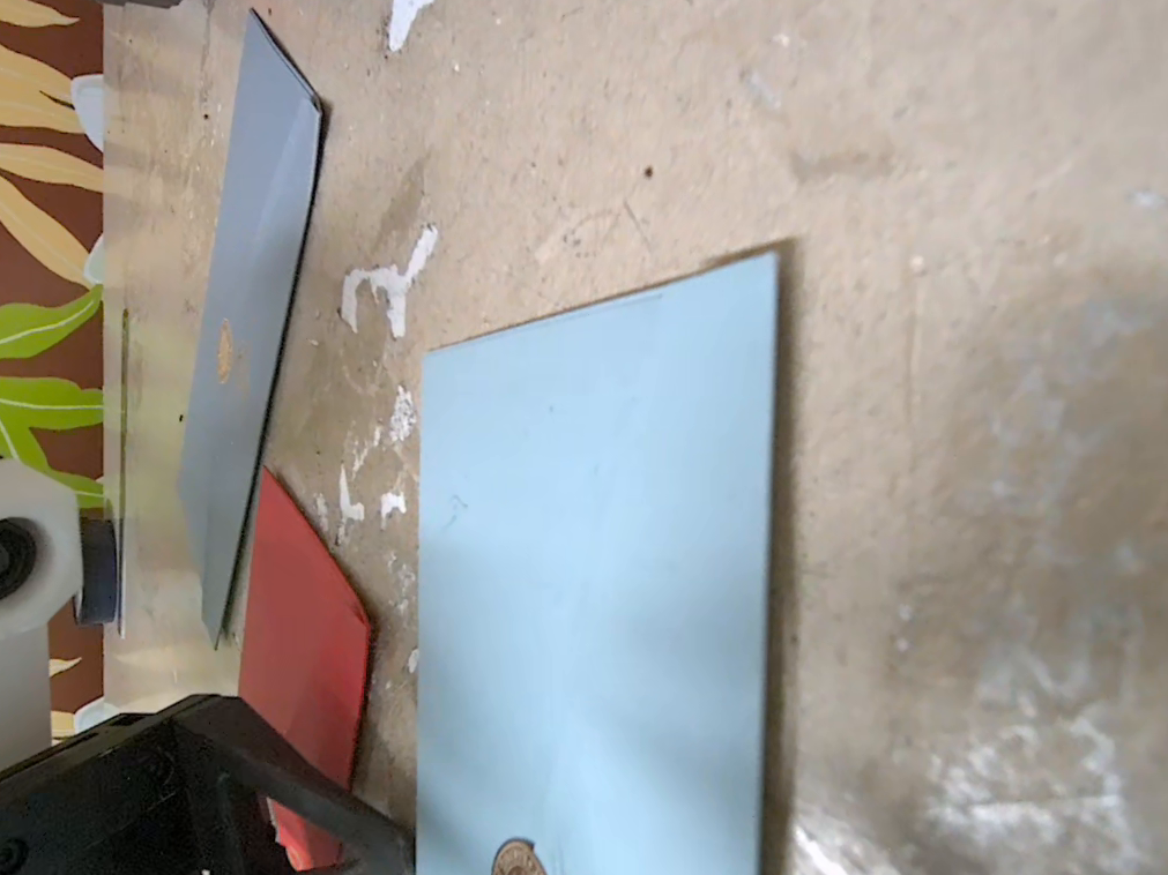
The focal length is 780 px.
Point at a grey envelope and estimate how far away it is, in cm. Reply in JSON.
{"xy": [274, 104], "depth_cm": 27.7}
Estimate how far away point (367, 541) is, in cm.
22.1
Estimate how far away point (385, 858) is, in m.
0.199
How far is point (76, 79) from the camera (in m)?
0.648
